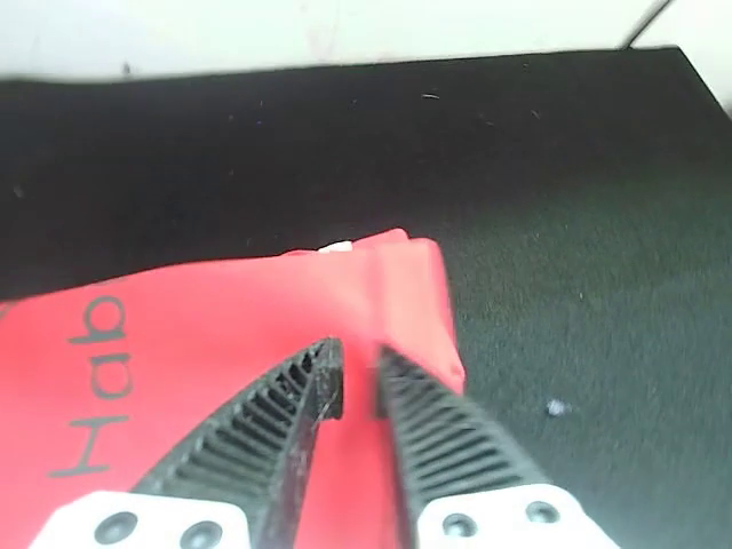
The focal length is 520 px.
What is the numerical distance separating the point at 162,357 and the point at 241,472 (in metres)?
0.07

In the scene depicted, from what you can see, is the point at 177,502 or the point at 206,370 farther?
the point at 206,370

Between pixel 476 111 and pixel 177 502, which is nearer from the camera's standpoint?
pixel 177 502

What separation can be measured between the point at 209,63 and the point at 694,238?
0.857ft

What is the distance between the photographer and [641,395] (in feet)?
0.73

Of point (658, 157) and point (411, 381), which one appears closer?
point (411, 381)

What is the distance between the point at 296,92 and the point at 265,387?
0.625 ft

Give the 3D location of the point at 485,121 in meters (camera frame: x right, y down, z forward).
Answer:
(0.066, -0.077, 0.274)

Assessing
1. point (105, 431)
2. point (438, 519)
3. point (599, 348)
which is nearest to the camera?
point (438, 519)

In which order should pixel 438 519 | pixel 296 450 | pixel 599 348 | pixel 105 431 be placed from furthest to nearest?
pixel 599 348, pixel 105 431, pixel 296 450, pixel 438 519

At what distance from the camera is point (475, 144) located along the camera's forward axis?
26.6 cm

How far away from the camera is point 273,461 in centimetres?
9.1

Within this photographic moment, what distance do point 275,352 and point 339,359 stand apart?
2.8 cm

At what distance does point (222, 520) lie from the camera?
0.240ft

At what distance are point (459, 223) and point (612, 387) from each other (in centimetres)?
9.6

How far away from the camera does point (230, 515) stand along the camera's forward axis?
0.243 ft

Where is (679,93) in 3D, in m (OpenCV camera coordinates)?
(0.191, -0.105, 0.312)

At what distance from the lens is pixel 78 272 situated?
8.08 inches

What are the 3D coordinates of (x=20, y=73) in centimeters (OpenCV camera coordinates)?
(-15.9, -9.1, 24.3)

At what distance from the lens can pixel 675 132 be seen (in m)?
0.29

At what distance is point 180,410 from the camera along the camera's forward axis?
0.15 meters

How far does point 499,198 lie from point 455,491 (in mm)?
193

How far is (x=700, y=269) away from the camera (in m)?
0.26
